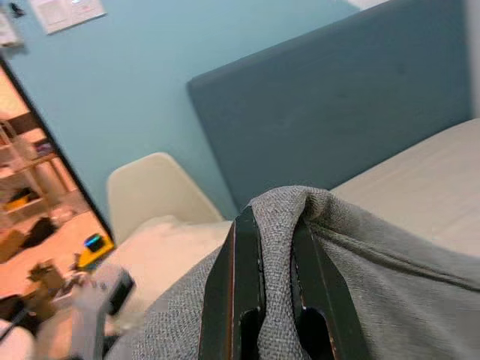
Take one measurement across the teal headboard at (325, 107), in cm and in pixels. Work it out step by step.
Real size: about 80.5 cm
Edges: (213, 151), (465, 53)
Apparent size = sqrt((465 - 213)^2 + (151 - 53)^2) = 270 px
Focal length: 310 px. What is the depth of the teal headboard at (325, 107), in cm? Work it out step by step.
Depth = focal length * real size / apparent size = 310 * 80.5 / 270 = 92.4 cm
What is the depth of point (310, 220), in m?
0.110
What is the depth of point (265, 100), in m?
0.874
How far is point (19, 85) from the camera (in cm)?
83.8
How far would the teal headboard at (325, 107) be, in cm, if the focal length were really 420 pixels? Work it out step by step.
Depth = focal length * real size / apparent size = 420 * 80.5 / 270 = 125.2 cm
